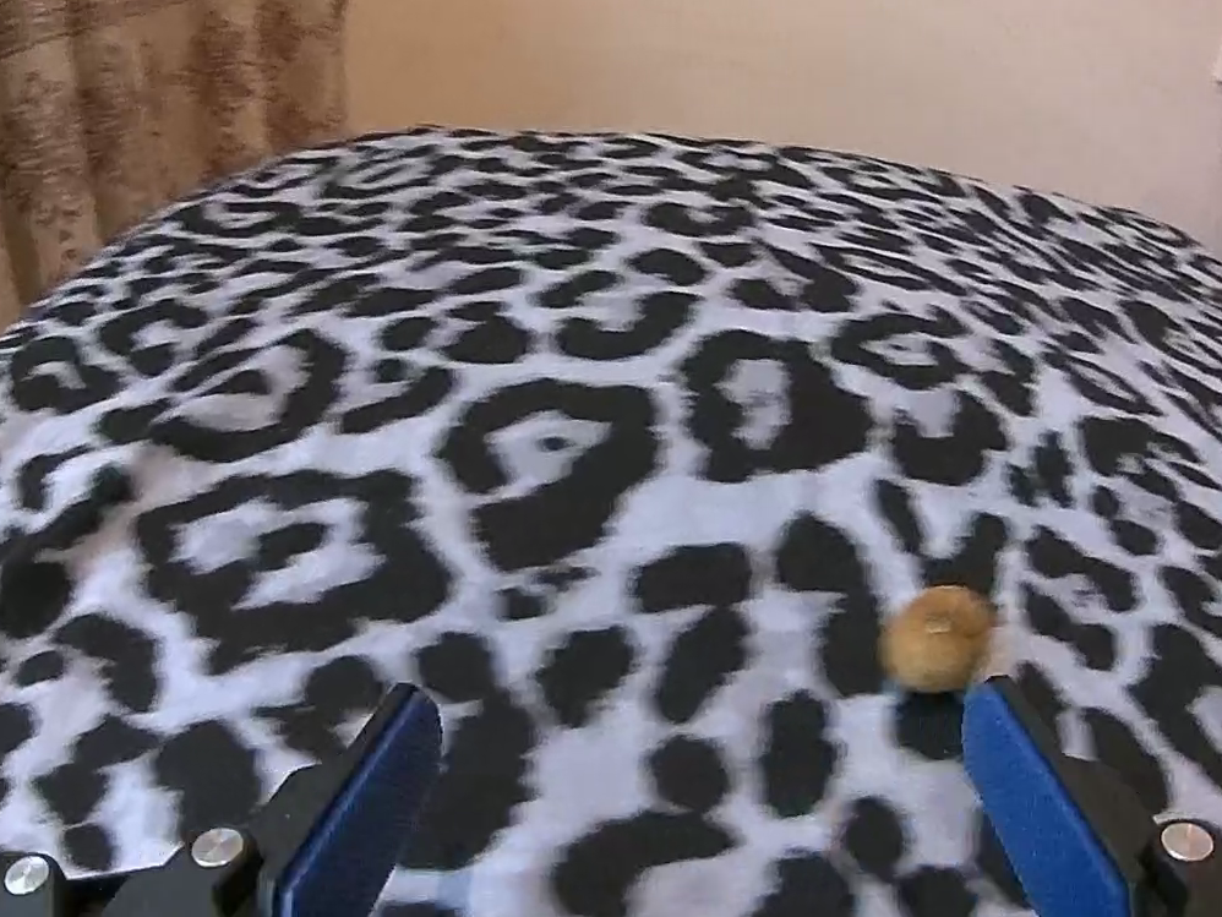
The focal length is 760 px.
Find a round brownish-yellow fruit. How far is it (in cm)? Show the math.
Position in the image: (937, 639)
Opposite edges: (921, 691), (949, 586)
Size in pixels = √((949 − 921)² + (691 − 586)²) = 109 px
Physical size ≈ 2.6 cm
Distance from the camera = focal length × physical size ÷ size in pixels = 760 × 2.6 ÷ 109 = 18.1 cm
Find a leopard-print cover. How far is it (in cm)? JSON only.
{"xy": [596, 441], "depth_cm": 23.2}
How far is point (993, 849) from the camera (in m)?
0.148
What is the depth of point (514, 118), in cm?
107.7
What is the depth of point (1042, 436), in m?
0.262
